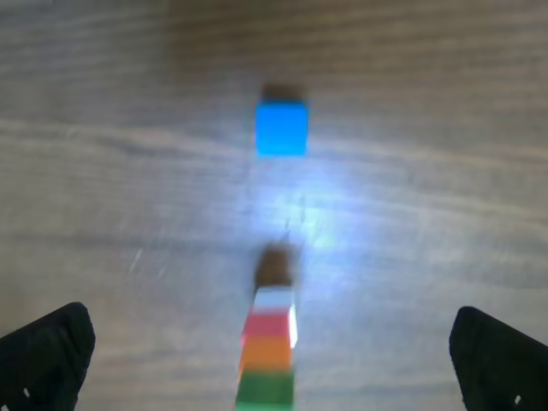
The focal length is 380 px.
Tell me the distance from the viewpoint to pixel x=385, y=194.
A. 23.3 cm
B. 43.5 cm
A

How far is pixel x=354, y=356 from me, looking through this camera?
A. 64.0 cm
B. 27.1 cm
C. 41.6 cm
B

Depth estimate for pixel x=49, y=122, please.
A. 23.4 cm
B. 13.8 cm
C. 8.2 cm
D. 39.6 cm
A

